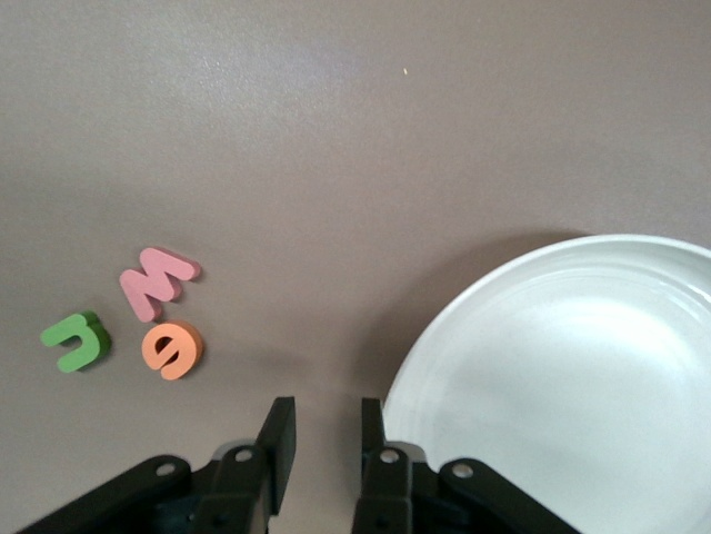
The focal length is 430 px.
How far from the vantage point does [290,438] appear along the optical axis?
0.15 m

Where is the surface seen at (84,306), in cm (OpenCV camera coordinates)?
(-13.1, 1.8, 20.4)

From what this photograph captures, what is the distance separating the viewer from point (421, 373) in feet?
0.62

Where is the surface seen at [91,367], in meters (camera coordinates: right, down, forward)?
(-0.130, 0.048, 0.208)

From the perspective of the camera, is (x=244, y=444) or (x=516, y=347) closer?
(x=244, y=444)

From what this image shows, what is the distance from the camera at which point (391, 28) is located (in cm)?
18.8

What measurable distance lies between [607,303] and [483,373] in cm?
6.4

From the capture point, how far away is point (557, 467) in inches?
8.06

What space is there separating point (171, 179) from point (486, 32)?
0.511ft

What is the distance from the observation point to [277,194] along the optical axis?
0.20m

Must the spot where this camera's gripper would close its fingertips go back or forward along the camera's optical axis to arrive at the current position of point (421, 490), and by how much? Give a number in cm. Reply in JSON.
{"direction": "back", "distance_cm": 5.5}

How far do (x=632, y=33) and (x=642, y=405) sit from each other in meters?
0.17

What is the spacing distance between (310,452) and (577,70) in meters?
0.22

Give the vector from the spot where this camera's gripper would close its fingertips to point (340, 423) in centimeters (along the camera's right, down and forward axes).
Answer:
(0.2, 1.6, 4.6)

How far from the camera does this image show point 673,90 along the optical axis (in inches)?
7.48

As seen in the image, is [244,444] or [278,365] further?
[278,365]

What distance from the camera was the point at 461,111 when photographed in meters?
0.19

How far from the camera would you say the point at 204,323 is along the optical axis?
20.5 cm

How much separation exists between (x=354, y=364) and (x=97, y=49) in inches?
7.28

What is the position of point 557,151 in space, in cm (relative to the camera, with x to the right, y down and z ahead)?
(9.0, -5.3, 19.3)

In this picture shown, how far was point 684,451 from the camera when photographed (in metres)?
0.20

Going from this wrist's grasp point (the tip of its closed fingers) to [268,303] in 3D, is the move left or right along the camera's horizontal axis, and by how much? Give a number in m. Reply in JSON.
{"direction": "left", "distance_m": 0.032}

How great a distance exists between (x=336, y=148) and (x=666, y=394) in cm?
19.2

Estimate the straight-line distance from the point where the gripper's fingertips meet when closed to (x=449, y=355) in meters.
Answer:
0.06
